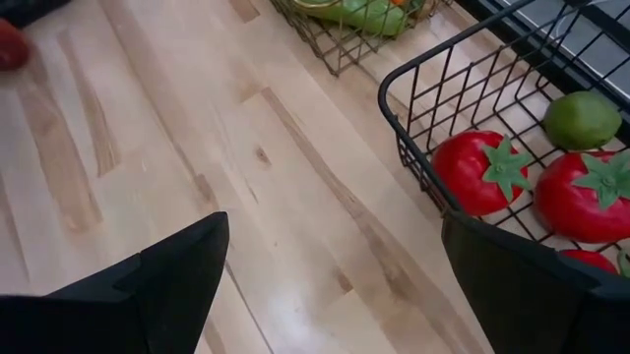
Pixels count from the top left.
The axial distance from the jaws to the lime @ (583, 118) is 16 cm.
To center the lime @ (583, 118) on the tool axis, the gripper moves 21 cm to the right and 1 cm up.
